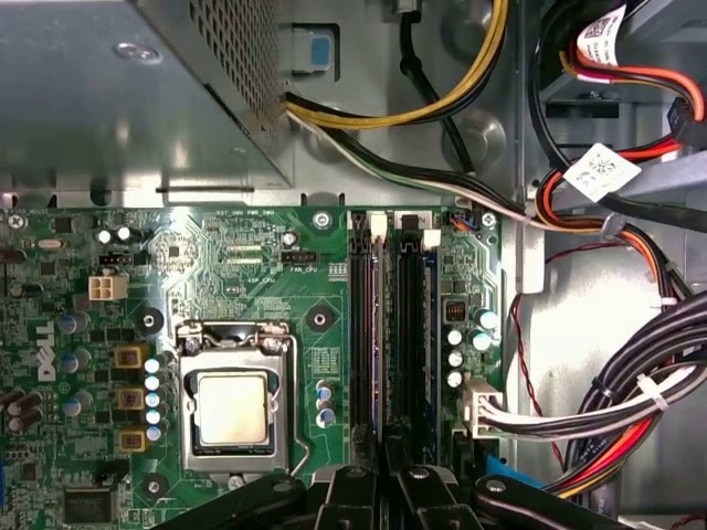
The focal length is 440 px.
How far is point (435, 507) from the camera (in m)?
0.088
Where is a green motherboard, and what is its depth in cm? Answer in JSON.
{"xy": [114, 295], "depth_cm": 18.0}
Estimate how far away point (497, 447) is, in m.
0.197
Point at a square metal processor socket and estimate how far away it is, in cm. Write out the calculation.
Pixel: (232, 398)
Endpoints: (231, 372), (233, 445)
Size in pixels = √((233 − 231)² + (445 − 372)²) = 73 px
True size ≈ 3.2 cm
Distance = focal length × true size / size in pixels = 440 × 3.2 / 73 = 19.3 cm
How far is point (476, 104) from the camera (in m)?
0.200
